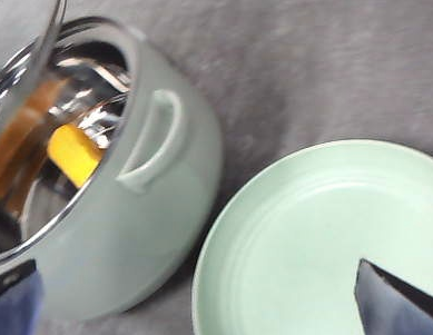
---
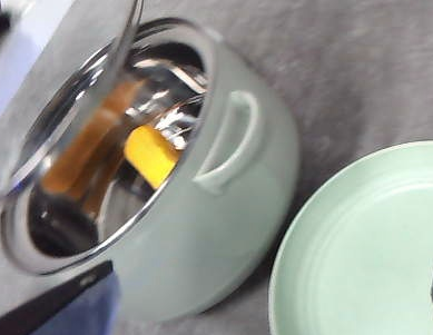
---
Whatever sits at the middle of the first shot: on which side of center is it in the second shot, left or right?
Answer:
Right
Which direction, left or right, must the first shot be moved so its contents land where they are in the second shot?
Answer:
Right
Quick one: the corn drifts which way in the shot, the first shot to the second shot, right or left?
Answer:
Right
